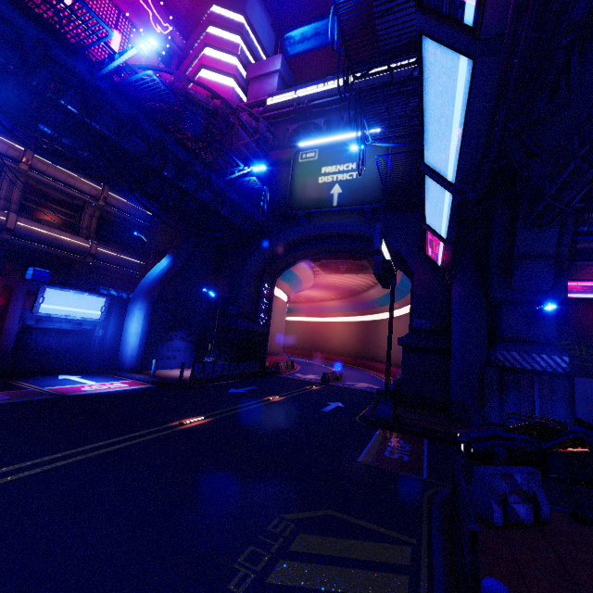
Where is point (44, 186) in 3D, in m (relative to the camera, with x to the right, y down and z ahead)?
(-17.80, -7.77, 20.98)

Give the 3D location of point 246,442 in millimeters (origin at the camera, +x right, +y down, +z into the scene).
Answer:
(-1531, 4507, 9156)

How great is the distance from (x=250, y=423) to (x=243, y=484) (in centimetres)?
462

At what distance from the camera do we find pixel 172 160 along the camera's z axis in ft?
54.1

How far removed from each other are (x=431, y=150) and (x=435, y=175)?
1026 mm

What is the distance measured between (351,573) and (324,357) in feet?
178

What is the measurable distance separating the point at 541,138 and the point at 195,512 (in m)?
17.9

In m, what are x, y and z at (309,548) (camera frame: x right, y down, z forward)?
(0.22, 4.04, 4.76)

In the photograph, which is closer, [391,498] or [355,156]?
[391,498]

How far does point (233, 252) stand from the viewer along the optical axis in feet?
83.6

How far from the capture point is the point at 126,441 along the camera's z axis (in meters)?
8.23

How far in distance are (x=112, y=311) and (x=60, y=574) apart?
1809 centimetres

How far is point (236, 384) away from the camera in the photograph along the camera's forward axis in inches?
774

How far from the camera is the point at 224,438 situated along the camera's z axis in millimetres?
9266

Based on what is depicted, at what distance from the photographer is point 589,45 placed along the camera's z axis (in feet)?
29.2

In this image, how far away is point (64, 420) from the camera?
9375mm

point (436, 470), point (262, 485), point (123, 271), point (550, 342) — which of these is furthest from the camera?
point (123, 271)

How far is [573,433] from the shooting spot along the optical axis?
7.96 meters

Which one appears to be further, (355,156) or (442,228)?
(355,156)

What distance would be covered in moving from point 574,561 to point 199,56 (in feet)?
134

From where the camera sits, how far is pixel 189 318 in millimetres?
23297

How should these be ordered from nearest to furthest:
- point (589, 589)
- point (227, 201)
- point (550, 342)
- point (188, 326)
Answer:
point (589, 589), point (550, 342), point (227, 201), point (188, 326)

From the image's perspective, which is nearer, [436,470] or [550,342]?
[436,470]
